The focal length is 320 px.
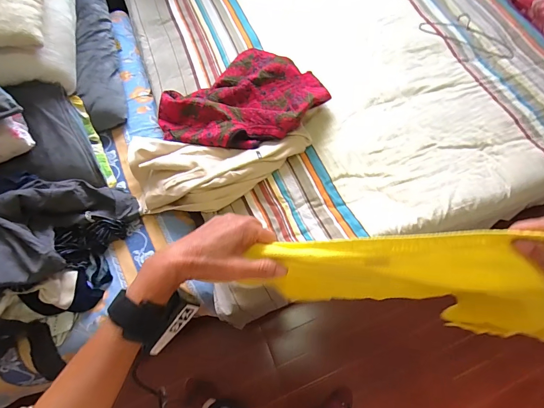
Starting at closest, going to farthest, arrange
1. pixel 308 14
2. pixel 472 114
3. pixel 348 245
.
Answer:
pixel 348 245 < pixel 472 114 < pixel 308 14

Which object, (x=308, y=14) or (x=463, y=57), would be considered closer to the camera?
(x=463, y=57)

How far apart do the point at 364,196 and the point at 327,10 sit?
2.830 ft

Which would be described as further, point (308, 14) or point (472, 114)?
point (308, 14)

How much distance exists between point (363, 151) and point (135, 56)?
3.184ft

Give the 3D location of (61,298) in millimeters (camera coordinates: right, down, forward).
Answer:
(-574, 257, 867)

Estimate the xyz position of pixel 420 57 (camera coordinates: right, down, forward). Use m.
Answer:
(0.546, -0.535, 1.163)

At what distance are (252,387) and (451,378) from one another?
73.8 centimetres

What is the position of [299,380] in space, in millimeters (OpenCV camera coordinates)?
(102, 648, 1168)

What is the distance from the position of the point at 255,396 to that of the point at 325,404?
25.0cm

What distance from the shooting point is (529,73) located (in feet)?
3.73

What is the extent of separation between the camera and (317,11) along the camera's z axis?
4.431ft

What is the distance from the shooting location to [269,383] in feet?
3.84

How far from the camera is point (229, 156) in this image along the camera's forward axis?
1.02 metres

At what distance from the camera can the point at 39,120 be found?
3.029 feet

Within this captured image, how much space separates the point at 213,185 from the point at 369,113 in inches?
23.90

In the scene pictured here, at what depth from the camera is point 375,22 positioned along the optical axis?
1278 millimetres

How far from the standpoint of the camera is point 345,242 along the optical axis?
1.104 ft

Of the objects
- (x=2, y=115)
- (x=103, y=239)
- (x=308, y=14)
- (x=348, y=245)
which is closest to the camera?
(x=348, y=245)

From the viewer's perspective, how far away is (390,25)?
4.080 feet

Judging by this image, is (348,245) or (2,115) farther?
(2,115)

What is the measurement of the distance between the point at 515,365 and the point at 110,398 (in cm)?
132.3

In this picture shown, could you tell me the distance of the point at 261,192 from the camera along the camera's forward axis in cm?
103.9
